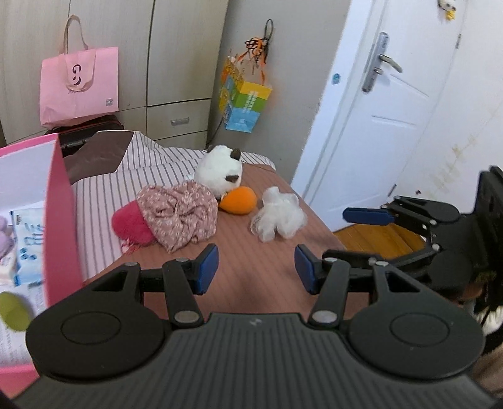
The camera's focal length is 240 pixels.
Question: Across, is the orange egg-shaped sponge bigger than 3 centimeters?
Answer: yes

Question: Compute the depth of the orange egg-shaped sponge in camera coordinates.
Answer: 33 centimeters

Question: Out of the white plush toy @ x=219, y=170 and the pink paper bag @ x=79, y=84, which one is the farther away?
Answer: the pink paper bag

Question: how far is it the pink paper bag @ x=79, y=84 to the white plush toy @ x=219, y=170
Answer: 71 centimeters

